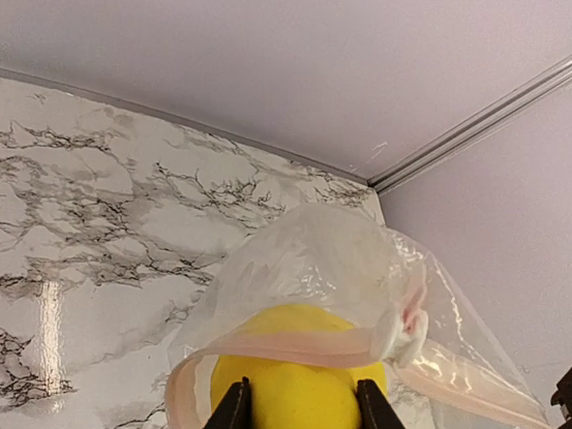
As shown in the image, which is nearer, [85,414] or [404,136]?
[85,414]

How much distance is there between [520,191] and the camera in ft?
1.703

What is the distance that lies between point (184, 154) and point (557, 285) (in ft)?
1.982

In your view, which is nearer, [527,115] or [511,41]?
[511,41]

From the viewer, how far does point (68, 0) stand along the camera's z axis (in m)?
0.271

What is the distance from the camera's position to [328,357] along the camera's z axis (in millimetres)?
94

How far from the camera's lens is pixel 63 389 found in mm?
229

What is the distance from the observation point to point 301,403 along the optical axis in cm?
7.9

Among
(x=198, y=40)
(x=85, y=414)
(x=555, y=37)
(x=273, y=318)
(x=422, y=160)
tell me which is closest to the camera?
(x=273, y=318)

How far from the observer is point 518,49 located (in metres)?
0.424

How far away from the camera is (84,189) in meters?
0.321

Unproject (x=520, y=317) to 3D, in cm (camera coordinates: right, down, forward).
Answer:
(39.7, 17.6, 48.2)

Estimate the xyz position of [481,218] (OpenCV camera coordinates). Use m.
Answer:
(0.358, 0.007, 0.572)

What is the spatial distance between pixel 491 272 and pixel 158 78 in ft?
2.001

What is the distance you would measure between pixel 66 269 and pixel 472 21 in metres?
0.562

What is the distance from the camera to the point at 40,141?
0.304m

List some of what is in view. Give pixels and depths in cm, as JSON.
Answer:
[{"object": "pinkish zipper", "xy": [304, 344], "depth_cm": 9.9}, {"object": "pear", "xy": [299, 385], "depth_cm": 8.3}]

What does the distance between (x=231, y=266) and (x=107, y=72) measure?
28.2 centimetres
